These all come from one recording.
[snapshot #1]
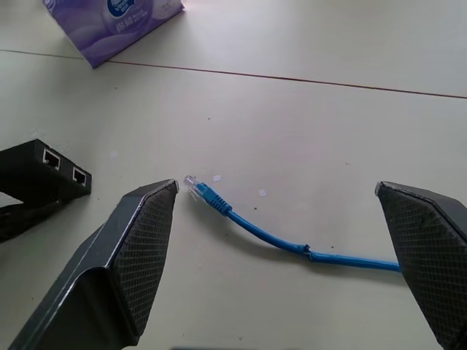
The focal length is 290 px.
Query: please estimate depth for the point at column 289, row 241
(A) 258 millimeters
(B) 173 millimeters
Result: (B)
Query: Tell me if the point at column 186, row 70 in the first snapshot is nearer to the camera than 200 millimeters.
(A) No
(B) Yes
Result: (A)
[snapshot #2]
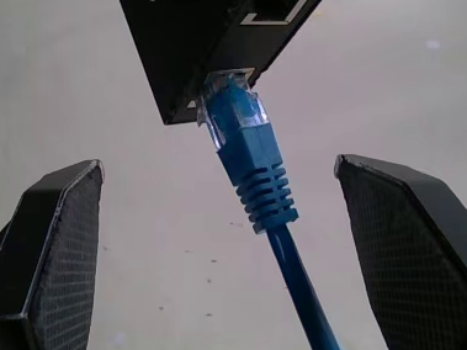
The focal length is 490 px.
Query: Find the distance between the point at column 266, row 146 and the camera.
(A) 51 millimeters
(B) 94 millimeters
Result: (B)
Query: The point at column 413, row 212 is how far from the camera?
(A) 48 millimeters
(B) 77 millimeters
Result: (B)
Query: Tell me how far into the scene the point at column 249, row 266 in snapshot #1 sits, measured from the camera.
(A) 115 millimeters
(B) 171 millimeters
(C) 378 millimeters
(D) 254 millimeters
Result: (B)
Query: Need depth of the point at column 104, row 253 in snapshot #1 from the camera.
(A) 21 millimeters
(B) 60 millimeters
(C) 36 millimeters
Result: (B)
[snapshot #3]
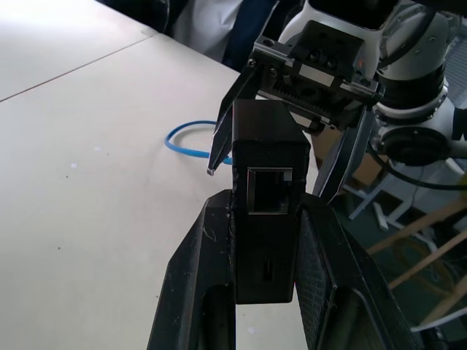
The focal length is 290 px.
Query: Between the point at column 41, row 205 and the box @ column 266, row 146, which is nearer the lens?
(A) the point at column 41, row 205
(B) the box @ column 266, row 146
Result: (B)
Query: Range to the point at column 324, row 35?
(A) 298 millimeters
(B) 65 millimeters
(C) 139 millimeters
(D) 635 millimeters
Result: (C)
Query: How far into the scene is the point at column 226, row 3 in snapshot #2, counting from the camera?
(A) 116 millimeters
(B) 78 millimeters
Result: (B)
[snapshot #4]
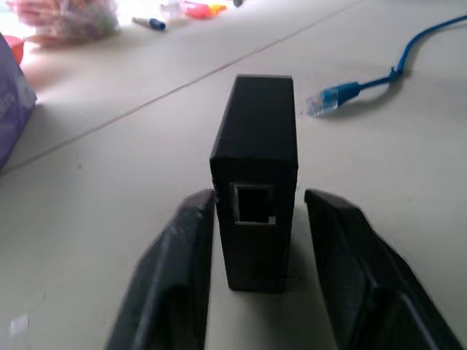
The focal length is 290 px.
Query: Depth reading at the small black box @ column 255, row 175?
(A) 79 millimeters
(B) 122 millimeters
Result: (A)
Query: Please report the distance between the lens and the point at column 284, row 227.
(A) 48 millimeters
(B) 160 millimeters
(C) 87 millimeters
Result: (C)
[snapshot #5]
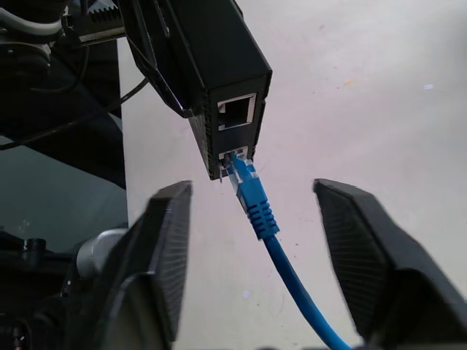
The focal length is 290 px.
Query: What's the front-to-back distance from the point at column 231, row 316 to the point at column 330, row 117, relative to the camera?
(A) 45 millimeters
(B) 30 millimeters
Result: (A)
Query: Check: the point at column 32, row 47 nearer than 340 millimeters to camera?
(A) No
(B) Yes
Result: (B)
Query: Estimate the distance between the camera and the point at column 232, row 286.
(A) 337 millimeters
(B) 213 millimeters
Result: (B)
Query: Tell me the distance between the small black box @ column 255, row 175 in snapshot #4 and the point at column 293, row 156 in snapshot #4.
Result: 11 millimeters
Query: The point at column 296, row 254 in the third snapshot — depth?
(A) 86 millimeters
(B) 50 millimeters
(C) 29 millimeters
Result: (A)
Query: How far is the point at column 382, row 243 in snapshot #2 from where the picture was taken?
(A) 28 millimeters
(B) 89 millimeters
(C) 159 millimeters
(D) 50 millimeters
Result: (B)
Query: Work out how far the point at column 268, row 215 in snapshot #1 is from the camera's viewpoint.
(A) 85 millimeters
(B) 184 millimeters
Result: (B)
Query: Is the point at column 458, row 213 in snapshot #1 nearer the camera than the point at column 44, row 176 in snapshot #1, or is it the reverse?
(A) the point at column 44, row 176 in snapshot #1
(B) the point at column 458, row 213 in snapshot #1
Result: (B)
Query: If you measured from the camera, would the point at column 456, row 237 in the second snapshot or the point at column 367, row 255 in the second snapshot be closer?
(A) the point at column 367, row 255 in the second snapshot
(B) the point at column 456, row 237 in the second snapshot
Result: (B)
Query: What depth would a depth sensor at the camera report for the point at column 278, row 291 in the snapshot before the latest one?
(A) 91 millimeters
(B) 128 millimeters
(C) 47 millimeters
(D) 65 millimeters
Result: (A)
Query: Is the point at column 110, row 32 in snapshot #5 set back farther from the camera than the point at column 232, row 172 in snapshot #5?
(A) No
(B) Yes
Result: (B)
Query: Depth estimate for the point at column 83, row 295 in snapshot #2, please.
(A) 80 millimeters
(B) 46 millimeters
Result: (A)
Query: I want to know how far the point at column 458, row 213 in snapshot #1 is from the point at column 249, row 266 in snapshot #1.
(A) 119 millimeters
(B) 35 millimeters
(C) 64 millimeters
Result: (A)
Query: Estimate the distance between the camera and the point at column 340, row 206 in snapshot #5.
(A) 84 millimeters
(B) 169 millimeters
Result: (A)
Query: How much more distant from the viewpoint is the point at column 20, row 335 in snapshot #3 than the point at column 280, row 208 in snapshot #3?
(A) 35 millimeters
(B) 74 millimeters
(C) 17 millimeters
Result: (B)
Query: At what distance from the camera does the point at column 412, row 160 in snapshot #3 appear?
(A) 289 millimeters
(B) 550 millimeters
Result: (A)
